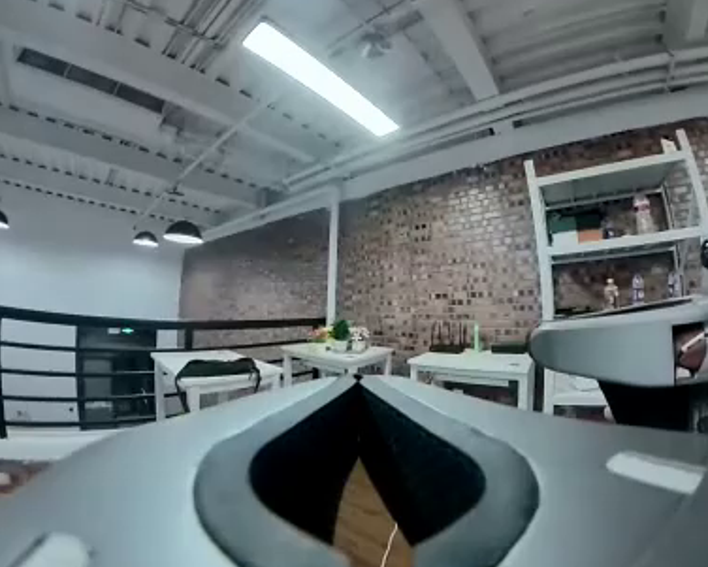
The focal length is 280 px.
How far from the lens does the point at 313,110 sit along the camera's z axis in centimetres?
244.3

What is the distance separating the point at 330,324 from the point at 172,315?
483.2cm

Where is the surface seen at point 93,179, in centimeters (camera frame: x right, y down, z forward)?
(-460.7, -164.5, 373.2)

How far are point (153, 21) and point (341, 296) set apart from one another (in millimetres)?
3095

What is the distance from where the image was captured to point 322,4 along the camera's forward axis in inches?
50.34

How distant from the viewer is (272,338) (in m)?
4.079

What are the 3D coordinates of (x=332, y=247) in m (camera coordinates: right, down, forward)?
(-0.249, -0.407, 3.220)

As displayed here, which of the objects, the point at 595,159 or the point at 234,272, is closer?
the point at 595,159

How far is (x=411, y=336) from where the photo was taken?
8.788 feet

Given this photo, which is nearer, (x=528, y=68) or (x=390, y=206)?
(x=528, y=68)

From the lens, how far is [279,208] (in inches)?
156.69

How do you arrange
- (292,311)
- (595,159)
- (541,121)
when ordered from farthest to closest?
(292,311) > (541,121) > (595,159)

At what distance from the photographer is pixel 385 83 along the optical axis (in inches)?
80.58

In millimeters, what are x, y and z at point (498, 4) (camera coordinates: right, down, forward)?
(936, -1739, 1167)

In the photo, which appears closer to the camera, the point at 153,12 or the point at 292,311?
the point at 153,12

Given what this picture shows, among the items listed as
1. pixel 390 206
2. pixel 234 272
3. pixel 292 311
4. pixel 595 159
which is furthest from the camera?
pixel 234 272

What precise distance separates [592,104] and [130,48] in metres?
3.701

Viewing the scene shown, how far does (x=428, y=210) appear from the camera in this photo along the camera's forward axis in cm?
263.5

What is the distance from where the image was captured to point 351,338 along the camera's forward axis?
236.3 cm

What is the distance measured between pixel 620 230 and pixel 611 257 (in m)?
0.204

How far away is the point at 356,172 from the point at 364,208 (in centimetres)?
50.5

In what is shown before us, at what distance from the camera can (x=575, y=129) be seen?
5.754ft

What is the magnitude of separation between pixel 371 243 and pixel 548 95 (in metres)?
2.159
